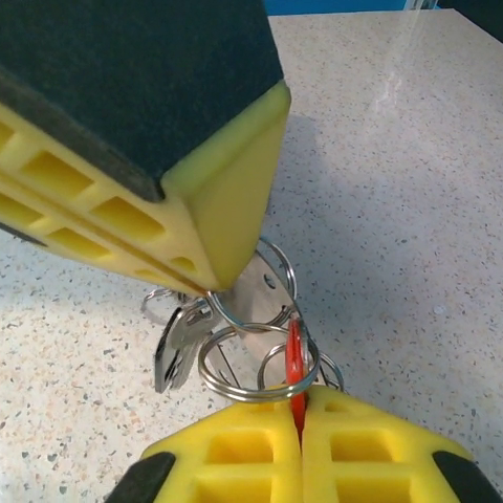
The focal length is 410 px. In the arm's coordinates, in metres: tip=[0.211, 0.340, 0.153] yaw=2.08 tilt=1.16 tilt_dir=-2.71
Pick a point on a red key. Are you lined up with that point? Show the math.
Red key: at (294, 361)
Where the gripper would land, going straight down: (302, 408)
Gap right in the picture ≈ -0.004 m
Gap up in the picture ≈ 0.005 m
Picture right, in the arm's axes = (cos(yaw), sin(yaw)) = (cos(2.08), sin(2.08)) = (-0.487, 0.873)
Picture up, in the arm's axes = (-sin(yaw), cos(yaw)) = (-0.873, -0.487)
Move = gap right × picture right + gap up × picture up = -0.004 × (-0.487, 0.873) + 0.005 × (-0.873, -0.487) = (-0.002, -0.006) m
Target = tip + move = (0.211, 0.340) + (-0.002, -0.006) = (0.209, 0.334) m
Length of the move = √((-0.002)² + (-0.006)²) = 0.006 m
Lined up (within 0.02 m)? 0.006 < 0.02, so yes
